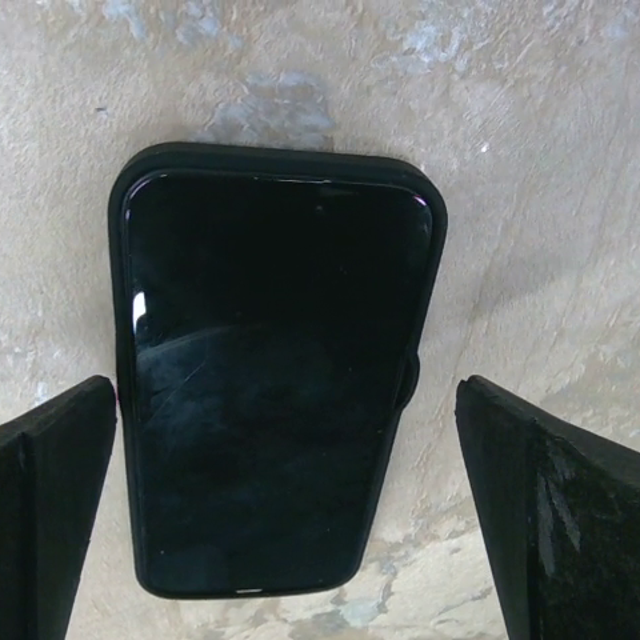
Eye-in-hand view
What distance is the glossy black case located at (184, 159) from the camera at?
11.7 centimeters

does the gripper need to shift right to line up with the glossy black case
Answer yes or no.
no

